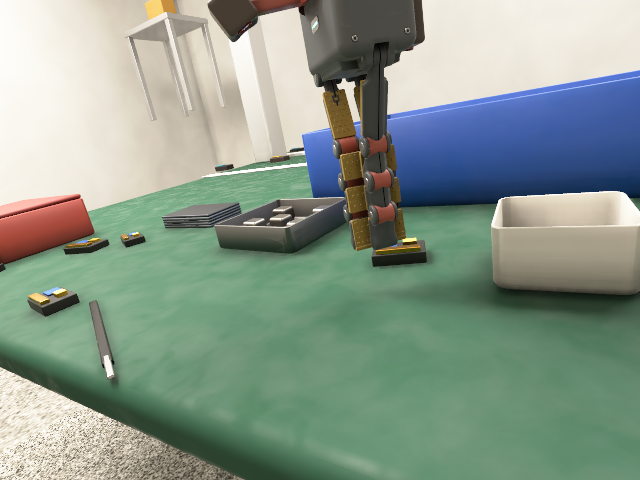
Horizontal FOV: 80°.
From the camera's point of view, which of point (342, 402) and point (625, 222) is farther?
point (625, 222)

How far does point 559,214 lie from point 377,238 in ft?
0.545

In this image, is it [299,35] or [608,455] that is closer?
[608,455]

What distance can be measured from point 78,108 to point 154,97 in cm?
55.4

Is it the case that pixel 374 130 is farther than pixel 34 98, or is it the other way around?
pixel 34 98

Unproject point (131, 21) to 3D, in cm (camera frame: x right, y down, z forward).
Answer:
(-127.0, -147.2, 254.4)

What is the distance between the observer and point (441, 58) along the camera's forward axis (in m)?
2.093

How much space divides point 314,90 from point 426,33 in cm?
78.3

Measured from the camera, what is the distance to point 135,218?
923 mm

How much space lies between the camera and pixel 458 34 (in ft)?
6.605

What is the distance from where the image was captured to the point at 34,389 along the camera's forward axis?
63.65 inches

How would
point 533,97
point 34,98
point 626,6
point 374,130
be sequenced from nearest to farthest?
point 374,130, point 533,97, point 626,6, point 34,98

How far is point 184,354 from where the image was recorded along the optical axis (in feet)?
0.917

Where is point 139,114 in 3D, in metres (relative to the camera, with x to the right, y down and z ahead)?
(-1.241, -0.863, 2.598)

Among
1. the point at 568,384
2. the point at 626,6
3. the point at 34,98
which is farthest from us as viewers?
the point at 34,98

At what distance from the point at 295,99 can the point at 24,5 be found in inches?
61.66

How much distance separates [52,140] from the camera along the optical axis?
215.0cm

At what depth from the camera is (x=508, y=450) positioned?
159 millimetres

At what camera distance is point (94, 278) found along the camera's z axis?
504 millimetres

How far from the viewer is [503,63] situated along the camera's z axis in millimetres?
1958

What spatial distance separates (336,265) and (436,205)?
0.725 feet

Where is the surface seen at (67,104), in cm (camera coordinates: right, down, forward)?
(-148.0, -79.4, 221.5)

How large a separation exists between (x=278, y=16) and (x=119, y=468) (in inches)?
100.94
